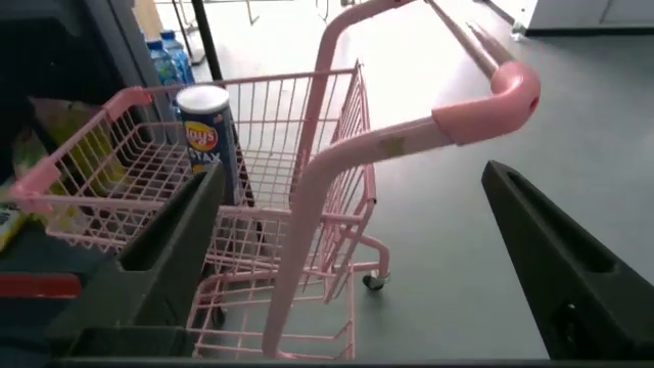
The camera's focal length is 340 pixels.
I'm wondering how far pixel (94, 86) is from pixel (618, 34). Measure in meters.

3.622 m

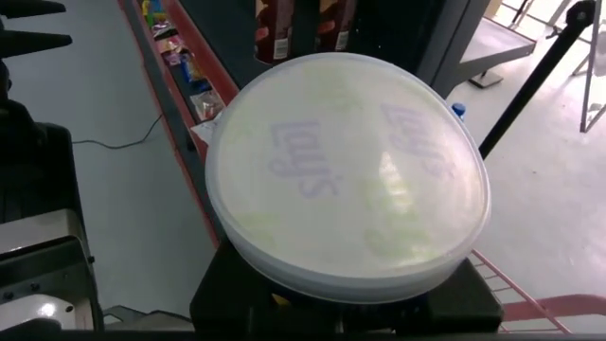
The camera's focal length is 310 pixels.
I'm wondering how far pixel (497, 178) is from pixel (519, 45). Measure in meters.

1.314 m

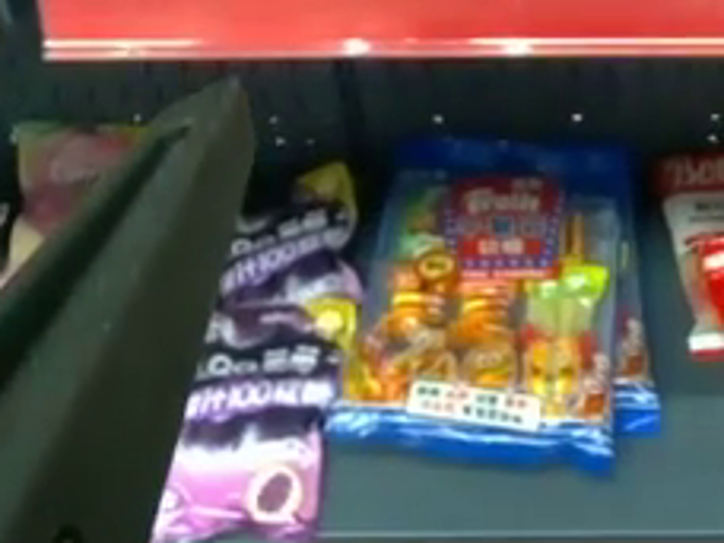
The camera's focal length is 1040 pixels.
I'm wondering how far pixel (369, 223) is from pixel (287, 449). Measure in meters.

0.166 m

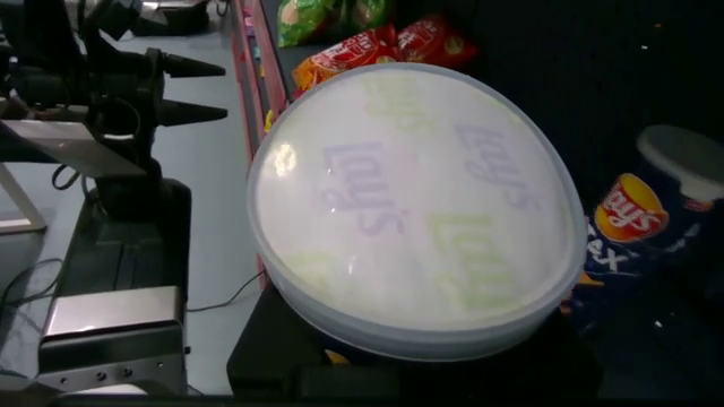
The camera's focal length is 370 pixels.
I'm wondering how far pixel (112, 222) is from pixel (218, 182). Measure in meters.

1.198 m

